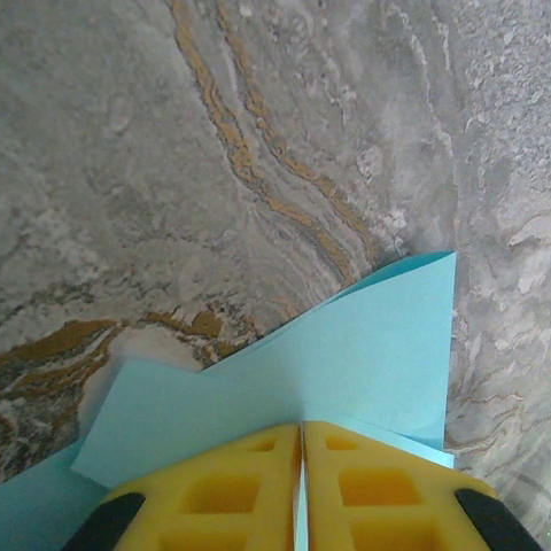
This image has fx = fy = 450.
Please report the left/right offset of the blue paper at (35, 511) from the gripper. Measure in inches. Tell me briefly.
=> That's 1.4 inches left.
What's the z-distance of the blue paper at (35, 511) from the camera? Measure in inches. Tell me briefly.
=> Looks like 2.4 inches.
